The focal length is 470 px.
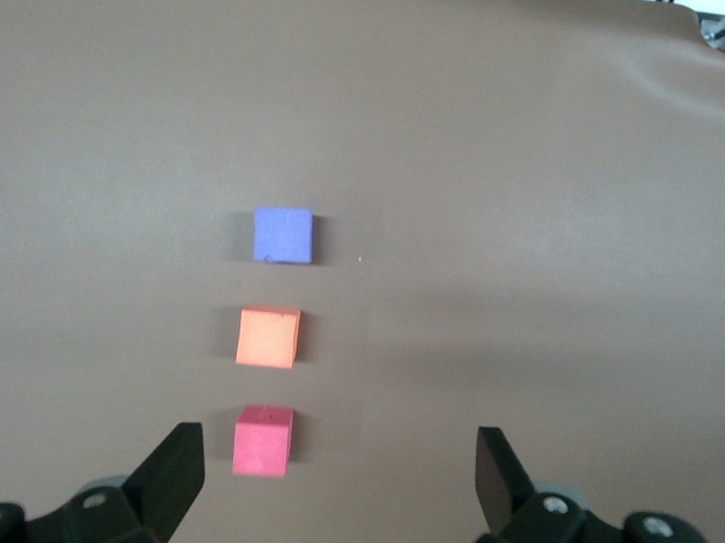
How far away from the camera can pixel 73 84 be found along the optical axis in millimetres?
541

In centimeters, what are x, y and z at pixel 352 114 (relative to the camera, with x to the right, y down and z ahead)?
(-1.2, -19.1, 56.5)

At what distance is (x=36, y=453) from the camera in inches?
22.07

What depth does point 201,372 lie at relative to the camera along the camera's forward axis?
570 millimetres

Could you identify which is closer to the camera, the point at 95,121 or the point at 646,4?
the point at 95,121

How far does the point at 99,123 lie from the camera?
545 mm

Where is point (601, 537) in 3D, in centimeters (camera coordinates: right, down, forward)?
(5.3, 5.9, 10.0)

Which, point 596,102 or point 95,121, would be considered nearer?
point 95,121

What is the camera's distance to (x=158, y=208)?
21.86 inches

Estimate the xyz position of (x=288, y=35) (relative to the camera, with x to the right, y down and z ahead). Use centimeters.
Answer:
(-8.8, -28.2, 55.4)

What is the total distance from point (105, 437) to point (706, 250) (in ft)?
2.650

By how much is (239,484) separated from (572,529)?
0.566 metres

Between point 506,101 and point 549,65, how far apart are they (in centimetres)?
7.2

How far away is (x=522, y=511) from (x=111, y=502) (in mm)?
93

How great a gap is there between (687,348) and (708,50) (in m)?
0.389

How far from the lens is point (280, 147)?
1.841ft

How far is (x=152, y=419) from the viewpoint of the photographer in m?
0.568

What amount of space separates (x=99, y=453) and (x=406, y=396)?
1.260 feet

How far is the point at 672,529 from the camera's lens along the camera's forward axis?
0.092 metres

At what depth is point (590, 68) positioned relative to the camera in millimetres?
582
